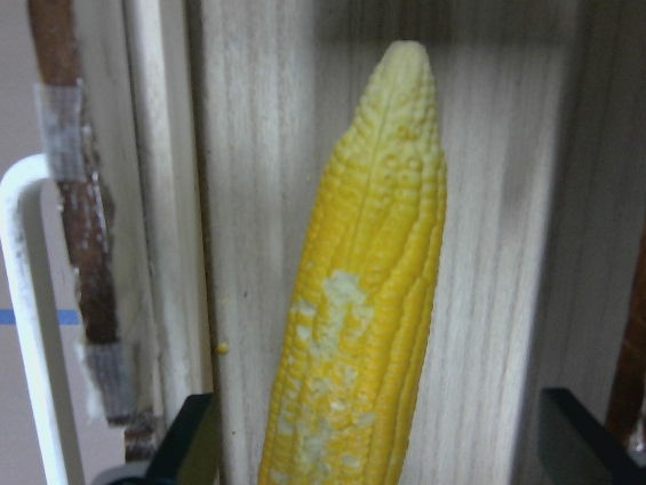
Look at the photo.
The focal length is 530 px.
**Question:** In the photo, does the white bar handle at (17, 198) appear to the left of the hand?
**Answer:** Yep.

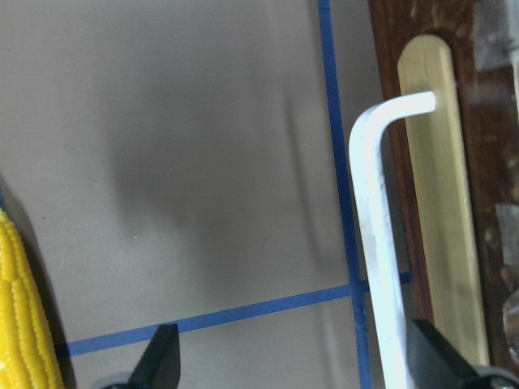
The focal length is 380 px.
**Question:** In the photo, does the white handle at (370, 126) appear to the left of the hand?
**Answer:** Nope.

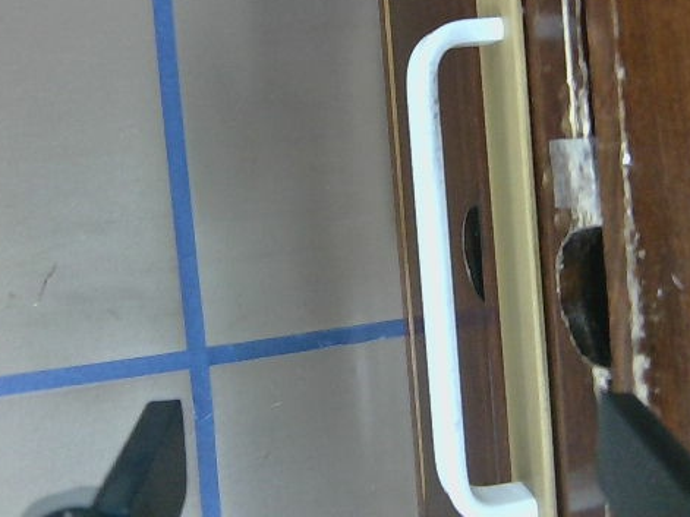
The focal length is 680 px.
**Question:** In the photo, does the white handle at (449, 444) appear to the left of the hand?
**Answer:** Nope.

